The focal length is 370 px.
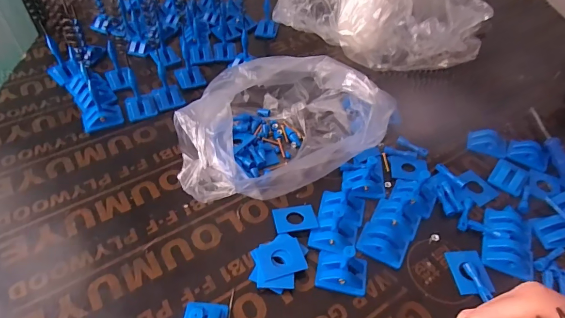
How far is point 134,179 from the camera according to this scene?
40.0 centimetres

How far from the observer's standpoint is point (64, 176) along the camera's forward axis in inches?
15.66

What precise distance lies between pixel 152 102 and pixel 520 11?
70.6cm

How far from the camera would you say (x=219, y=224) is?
14.38 inches

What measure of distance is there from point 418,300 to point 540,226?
0.527ft

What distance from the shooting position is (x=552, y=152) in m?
0.441

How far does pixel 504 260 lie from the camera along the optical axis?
33.8 centimetres

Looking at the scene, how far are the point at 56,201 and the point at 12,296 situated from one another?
99 millimetres

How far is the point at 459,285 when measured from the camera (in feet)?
1.094

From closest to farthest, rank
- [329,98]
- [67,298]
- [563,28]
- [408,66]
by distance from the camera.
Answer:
[67,298]
[329,98]
[408,66]
[563,28]

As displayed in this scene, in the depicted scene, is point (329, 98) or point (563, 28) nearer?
point (329, 98)

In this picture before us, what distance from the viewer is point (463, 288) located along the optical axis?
331mm

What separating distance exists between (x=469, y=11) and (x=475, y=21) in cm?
2.3

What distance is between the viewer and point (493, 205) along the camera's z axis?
0.399 meters

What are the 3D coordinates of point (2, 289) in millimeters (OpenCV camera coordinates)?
(-237, 110, 314)

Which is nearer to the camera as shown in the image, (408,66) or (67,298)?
(67,298)

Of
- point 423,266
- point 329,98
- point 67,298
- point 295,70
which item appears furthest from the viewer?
point 329,98

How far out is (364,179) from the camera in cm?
39.2

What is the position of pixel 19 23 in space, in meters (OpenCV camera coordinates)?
(-0.494, -0.256, 0.695)

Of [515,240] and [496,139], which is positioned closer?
[515,240]

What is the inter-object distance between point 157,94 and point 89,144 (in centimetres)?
10.0

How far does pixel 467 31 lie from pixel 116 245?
22.51 inches

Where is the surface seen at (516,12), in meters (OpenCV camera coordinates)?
(0.454, -0.283, 0.716)
